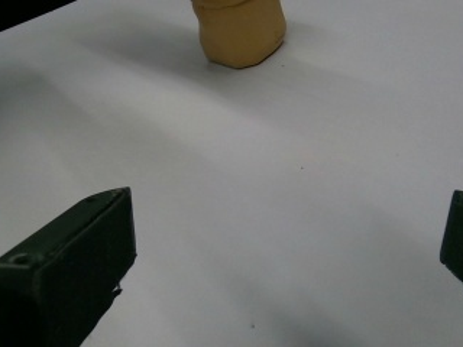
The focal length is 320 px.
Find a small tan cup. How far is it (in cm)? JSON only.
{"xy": [242, 25], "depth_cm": 26.3}
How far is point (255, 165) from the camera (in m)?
0.212
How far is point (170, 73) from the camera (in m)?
0.312
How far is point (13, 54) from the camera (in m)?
0.408
